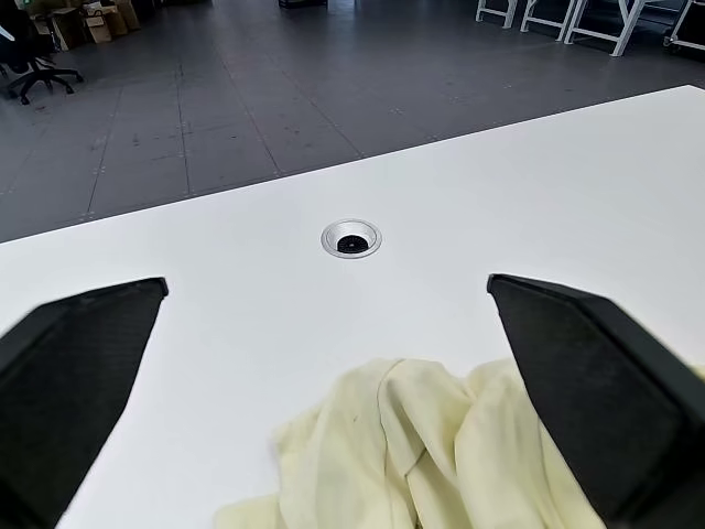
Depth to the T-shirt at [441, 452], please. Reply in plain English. Around 201mm.
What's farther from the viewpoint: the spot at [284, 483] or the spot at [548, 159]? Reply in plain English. The spot at [548, 159] is the farther one.
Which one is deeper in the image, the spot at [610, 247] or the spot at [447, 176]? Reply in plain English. The spot at [447, 176] lies farther out.
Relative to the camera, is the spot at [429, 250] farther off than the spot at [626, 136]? No
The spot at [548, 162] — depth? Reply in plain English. Close to 458mm.
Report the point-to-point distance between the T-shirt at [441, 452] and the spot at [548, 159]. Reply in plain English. Approximately 436mm.
